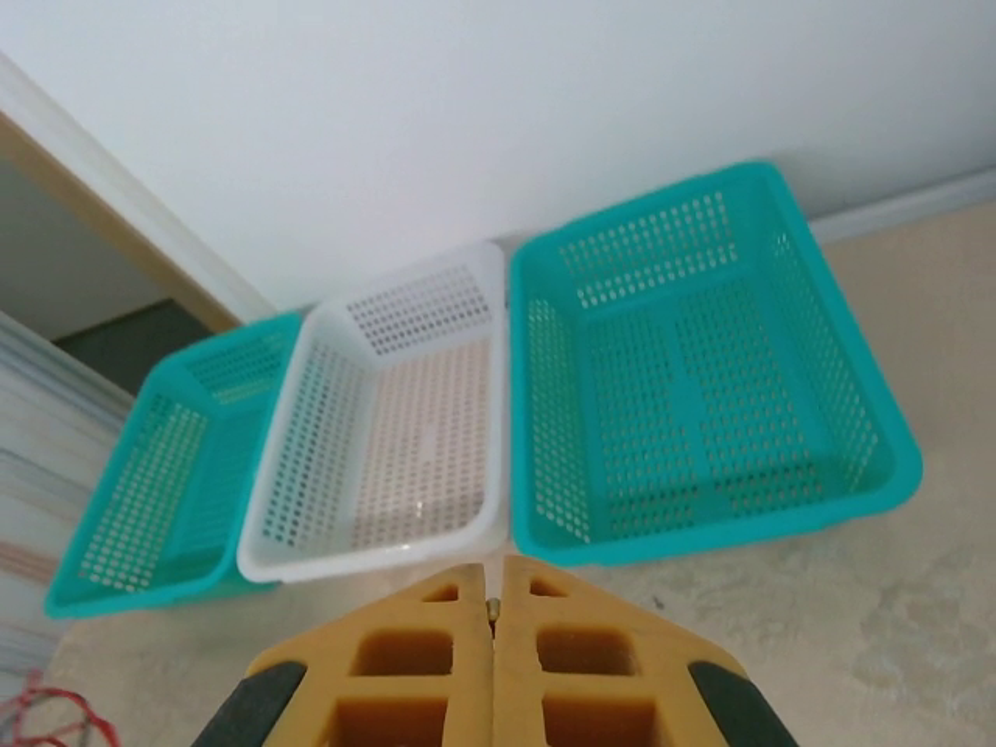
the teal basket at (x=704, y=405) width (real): 259 millimeters
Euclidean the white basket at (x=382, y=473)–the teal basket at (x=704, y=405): 346 millimeters
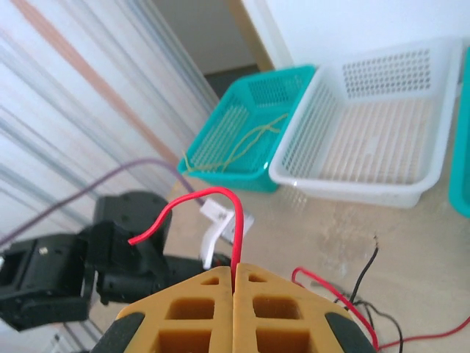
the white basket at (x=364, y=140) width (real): 278 millimeters
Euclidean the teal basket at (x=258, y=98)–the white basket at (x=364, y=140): 351 millimeters
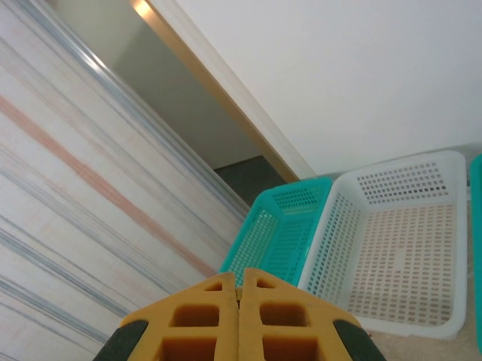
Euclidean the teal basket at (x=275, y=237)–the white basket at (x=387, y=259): 344 millimeters
